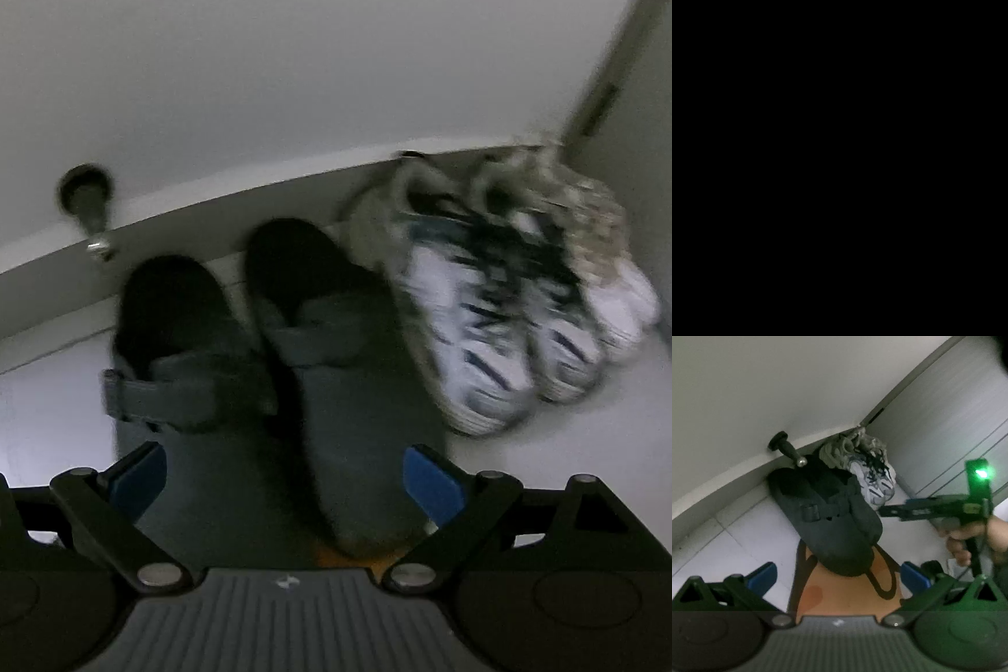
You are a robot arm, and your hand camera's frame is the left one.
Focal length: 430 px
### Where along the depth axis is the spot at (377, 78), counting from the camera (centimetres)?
Roughly 32.7 centimetres from the viewpoint.

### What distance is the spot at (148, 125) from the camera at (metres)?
That's 0.253 metres.

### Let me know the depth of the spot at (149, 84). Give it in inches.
It's about 8.9 inches away.

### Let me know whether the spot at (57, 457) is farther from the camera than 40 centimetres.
no

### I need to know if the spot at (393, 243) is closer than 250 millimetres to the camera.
no

